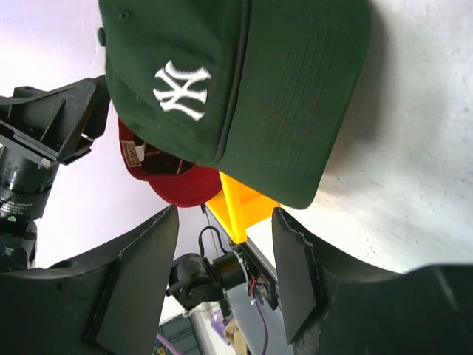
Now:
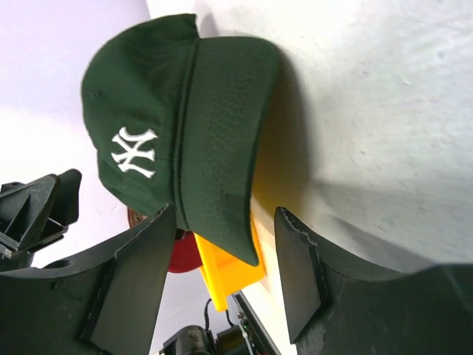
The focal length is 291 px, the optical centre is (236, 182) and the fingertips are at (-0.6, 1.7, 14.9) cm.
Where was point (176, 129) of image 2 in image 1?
[233, 71]
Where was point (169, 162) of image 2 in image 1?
[223, 106]
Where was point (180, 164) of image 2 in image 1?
[234, 109]
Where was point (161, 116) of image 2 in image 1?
[217, 54]
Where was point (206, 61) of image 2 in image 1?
out of view
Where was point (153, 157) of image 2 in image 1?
[204, 99]
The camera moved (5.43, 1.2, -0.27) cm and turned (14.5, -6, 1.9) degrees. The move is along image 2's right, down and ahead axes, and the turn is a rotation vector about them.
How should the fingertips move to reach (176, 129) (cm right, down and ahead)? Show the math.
In image 1: (233, 71)
Lens distortion: small
Corrected for the turn = (233, 71) rotated by (-14.5, 6, -1.9) degrees = (261, 149)
Shift in x = 261 − 176 = 85 px
Pixels from centre = 261 − 236 = 25 px
Depth = (focal length × move right − pixels from centre × move ahead) ÷ shift = (291 × 5.43 − 25 × (-0.27)) ÷ 85 = (1580.13 − (-6.75)) ÷ 85 = 1586.88 ÷ 85 = 18.7 cm
Right of the camera = (x − centre x) × depth ÷ focal length = (176 − 236) × 18.7 ÷ 291 = -3.9 cm
Down from the camera = (y − centre y) × depth ÷ focal length = (129 − 182) × 18.7 ÷ 291 = -3.4 cm
Offset = (right, down, depth) − fingertips = (-3.9, -3.4, 18.7) − (-0.6, 1.7, 14.9) = (-3.3, -5.1, 3.8) cm
Between the fingers? no
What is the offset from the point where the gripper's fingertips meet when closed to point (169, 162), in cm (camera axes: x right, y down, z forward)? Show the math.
In image 1: (223, 106)
Lens distortion: small
Corrected for the turn = (223, 106) rotated by (-14.5, 6, -1.9) degrees = (252, 181)
Shift in x = 252 − 169 = 83 px
Pixels from centre = 252 − 236 = 16 px
Depth = (focal length × move right − pixels from centre × move ahead) ÷ shift = (291 × 5.43 − 16 × (-0.27)) ÷ 83 = (1580.13 − (-4.32)) ÷ 83 = 1584.45 ÷ 83 = 19.1 cm
Right of the camera = (x − centre x) × depth ÷ focal length = (169 − 236) × 19.1 ÷ 291 = -4.4 cm
Down from the camera = (y − centre y) × depth ÷ focal length = (162 − 182) × 19.1 ÷ 291 = -1.3 cm
Offset = (right, down, depth) − fingertips = (-4.4, -1.3, 19.1) − (-0.6, 1.7, 14.9) = (-3.8, -3.0, 4.2) cm
Between the fingers? no
